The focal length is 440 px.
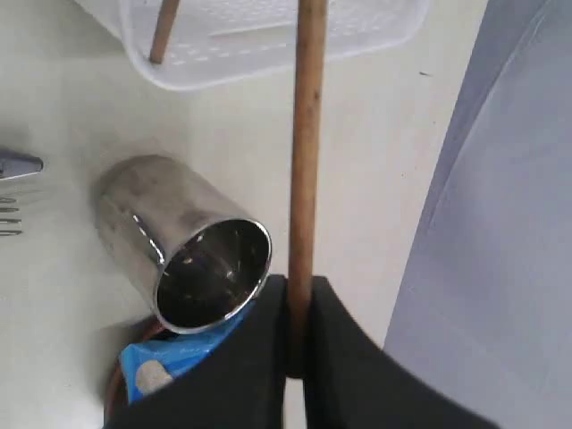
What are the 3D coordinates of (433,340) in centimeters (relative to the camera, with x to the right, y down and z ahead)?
(28.6, 27.7, 85.9)

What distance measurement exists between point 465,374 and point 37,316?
2.548 ft

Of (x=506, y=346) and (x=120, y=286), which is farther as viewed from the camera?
(x=506, y=346)

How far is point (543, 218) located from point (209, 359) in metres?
0.73

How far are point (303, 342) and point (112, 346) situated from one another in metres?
0.24

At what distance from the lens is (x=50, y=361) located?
274 millimetres

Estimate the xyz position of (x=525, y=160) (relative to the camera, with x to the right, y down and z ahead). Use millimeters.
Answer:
(376, -57, 695)

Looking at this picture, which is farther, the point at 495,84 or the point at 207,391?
the point at 495,84

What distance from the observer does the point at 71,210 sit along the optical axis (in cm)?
24.1

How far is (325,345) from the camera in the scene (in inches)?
3.19

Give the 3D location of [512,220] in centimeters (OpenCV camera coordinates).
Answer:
(36.7, 3.7, 71.7)

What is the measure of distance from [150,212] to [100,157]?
48 mm

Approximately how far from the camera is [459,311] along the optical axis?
2.646 feet

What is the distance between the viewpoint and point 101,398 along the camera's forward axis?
12.37 inches

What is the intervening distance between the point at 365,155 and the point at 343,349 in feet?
1.10

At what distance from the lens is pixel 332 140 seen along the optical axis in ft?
1.19

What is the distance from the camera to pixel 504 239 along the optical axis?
0.73 metres

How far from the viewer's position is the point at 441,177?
803 millimetres

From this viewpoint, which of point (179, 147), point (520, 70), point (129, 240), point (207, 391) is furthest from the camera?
point (520, 70)

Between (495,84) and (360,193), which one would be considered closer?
(360,193)

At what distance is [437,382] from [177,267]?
0.77 meters

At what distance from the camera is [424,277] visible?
0.85 m

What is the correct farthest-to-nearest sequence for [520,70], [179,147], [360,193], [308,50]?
1. [520,70]
2. [360,193]
3. [179,147]
4. [308,50]
